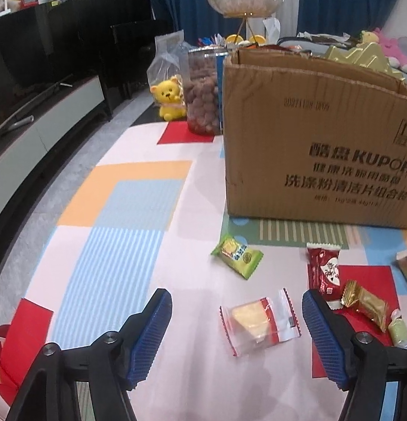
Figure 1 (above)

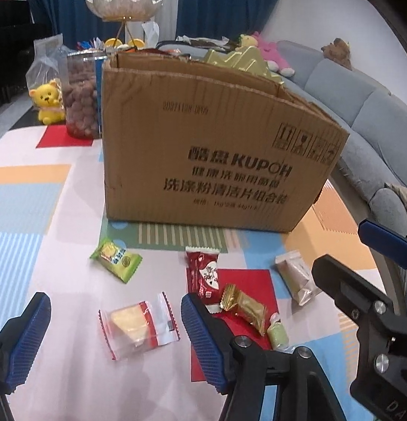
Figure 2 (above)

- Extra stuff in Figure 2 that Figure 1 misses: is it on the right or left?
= right
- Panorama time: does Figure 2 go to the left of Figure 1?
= no
